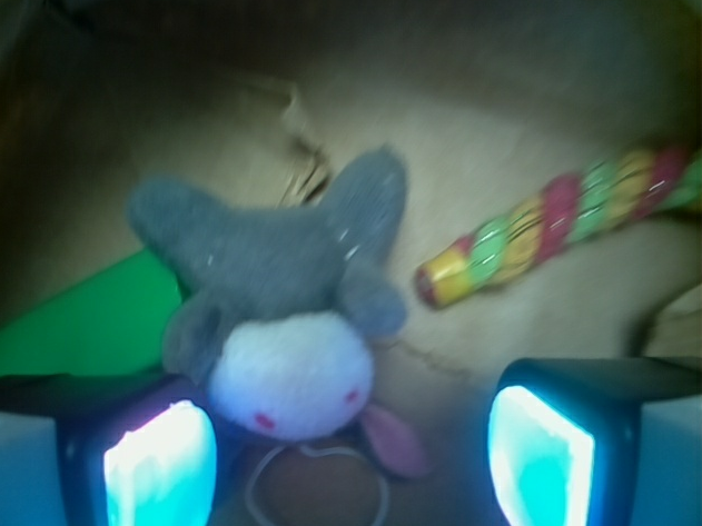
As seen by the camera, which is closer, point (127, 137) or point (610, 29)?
point (610, 29)

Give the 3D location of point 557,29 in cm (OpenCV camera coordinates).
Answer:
(5.3, -5.9, 9.0)

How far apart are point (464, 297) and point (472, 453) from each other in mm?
42

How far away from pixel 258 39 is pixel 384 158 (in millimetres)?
64

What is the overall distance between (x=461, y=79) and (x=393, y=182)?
1.89 inches

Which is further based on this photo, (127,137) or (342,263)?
(127,137)

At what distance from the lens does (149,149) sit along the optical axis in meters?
0.109

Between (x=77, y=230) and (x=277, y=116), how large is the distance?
0.234 ft

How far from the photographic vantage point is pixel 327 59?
10.8cm

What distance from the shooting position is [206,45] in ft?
0.361

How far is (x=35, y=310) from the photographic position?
0.277ft

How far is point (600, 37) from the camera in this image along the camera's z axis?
0.087 m

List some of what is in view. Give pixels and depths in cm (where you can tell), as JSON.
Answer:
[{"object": "gray animal", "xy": [288, 315], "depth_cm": 6.8}, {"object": "striped rope", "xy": [550, 224]}, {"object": "green block", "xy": [94, 326], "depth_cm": 8.3}]

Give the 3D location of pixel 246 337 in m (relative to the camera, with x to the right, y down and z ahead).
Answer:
(-0.019, 0.013, 0.065)

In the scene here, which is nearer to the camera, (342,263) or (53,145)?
(342,263)

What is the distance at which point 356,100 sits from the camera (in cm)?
10.8

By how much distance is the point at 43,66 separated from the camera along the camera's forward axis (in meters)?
0.105

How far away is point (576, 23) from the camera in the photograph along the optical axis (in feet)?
0.286
